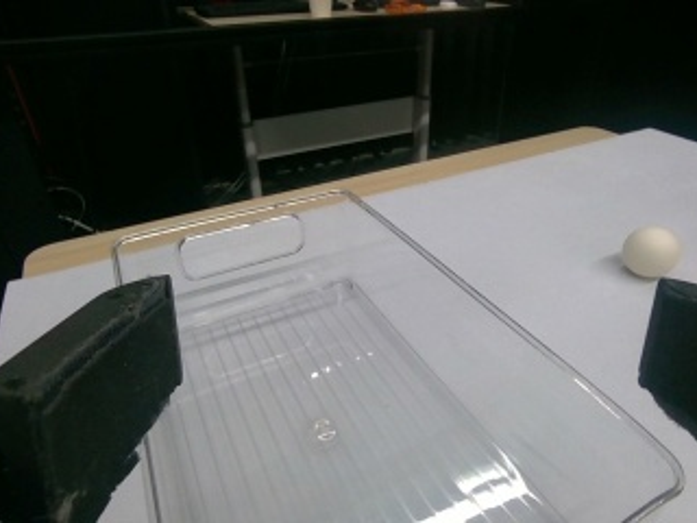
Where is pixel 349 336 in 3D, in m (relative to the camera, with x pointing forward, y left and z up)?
(0.328, -0.001, -0.052)

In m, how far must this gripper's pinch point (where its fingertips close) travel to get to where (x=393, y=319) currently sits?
0.235

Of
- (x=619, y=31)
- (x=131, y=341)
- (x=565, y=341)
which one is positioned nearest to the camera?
(x=131, y=341)

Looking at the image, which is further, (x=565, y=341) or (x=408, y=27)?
(x=408, y=27)

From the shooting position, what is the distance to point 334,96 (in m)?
1.894

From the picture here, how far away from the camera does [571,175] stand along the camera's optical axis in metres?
0.545

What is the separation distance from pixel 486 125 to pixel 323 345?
247.7 cm

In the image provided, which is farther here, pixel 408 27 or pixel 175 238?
pixel 408 27

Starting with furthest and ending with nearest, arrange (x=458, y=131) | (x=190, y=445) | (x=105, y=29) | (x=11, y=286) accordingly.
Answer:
1. (x=458, y=131)
2. (x=105, y=29)
3. (x=11, y=286)
4. (x=190, y=445)

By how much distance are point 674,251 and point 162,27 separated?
1.237 m

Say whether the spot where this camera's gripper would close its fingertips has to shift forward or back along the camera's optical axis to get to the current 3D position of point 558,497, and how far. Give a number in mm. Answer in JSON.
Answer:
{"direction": "forward", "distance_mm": 115}

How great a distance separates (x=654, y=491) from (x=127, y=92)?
1435 millimetres

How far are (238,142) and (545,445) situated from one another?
1.669 m

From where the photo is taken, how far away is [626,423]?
261mm

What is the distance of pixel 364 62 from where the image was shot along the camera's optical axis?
6.202ft

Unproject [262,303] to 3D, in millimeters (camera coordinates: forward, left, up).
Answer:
(364, 65, -32)

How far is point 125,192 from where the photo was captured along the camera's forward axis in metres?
1.462

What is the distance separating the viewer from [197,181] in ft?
4.803

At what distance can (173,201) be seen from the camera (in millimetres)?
1493

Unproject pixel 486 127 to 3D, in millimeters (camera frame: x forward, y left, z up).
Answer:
(2544, -754, 729)

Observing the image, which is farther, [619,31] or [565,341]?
[619,31]

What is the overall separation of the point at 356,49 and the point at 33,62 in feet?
3.856

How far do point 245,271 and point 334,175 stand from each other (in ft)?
6.216

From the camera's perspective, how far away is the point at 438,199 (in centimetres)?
50.3

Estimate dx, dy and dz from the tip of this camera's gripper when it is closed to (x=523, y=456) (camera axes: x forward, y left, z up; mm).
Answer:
(135, -79, -97)

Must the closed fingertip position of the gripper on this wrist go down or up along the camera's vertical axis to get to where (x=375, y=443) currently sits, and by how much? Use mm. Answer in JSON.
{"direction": "down", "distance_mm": 91}

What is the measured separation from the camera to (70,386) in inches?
2.34
